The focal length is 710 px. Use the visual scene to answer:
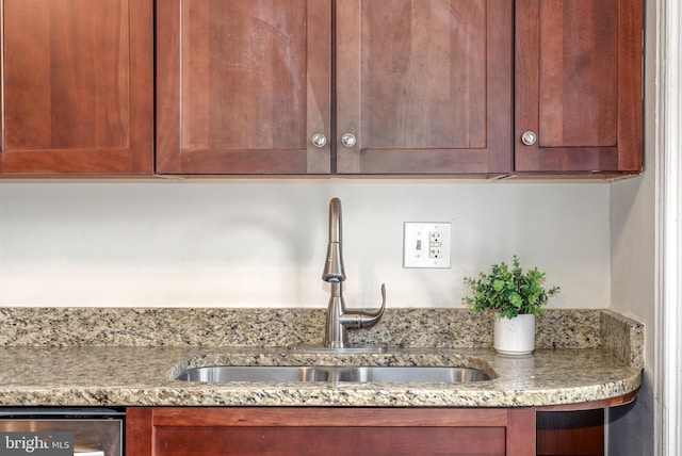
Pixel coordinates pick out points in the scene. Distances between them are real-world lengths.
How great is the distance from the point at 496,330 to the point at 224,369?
0.69 metres

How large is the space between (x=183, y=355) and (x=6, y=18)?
2.89 feet

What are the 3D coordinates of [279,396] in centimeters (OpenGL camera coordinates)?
(-12, -32, -135)

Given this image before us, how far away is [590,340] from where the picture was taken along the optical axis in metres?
1.83

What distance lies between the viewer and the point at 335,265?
176cm

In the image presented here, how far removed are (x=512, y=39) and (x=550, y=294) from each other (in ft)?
2.22

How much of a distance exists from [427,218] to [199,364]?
69cm

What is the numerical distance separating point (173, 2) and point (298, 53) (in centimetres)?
30

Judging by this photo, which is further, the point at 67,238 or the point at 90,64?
the point at 67,238

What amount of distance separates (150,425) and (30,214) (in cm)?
83

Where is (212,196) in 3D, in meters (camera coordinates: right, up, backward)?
(-0.34, 0.08, -1.90)

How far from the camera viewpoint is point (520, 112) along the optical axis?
5.11ft

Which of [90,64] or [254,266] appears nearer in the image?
[90,64]

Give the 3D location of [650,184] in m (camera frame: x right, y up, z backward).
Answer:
(0.67, 0.09, -1.53)

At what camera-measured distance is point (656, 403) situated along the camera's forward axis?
148 centimetres

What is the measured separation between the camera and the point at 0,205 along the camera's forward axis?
1903 mm

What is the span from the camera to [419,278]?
1880 millimetres

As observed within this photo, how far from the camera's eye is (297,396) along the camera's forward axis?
135cm

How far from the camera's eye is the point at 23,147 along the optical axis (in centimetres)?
160

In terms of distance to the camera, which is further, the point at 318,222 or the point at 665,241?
the point at 318,222

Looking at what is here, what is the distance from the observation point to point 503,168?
1.57 m
